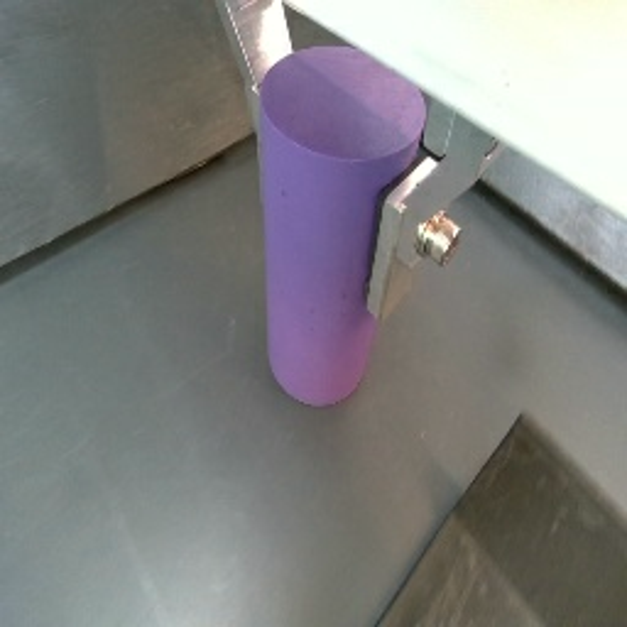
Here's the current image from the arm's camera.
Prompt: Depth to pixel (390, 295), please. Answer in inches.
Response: 5.6 inches

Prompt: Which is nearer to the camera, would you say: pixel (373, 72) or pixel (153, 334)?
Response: pixel (373, 72)

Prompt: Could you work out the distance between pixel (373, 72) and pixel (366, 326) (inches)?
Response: 2.9 inches

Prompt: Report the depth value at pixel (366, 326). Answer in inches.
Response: 6.4 inches

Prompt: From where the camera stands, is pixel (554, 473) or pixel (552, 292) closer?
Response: pixel (554, 473)

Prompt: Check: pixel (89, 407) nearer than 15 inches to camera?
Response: yes

